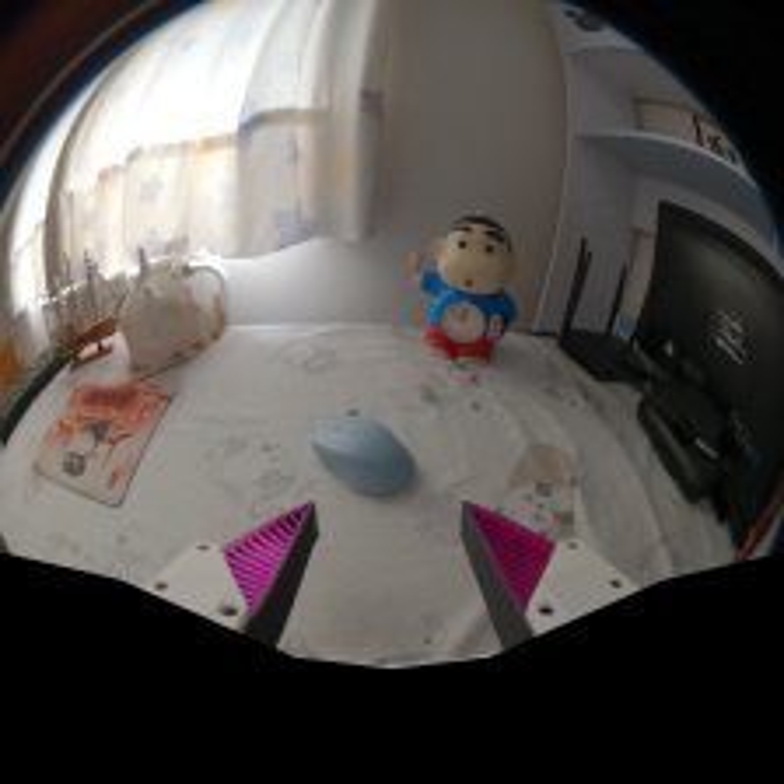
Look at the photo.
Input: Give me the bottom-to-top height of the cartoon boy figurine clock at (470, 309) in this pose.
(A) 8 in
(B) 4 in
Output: (A)
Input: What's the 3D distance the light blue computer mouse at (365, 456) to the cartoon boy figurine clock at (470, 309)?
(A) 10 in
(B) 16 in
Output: (A)
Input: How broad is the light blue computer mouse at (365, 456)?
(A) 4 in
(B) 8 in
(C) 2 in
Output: (C)
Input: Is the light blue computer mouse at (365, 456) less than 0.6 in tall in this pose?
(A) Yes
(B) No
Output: (B)
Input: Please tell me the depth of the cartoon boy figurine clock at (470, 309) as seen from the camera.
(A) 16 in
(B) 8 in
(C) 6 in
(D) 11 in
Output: (A)
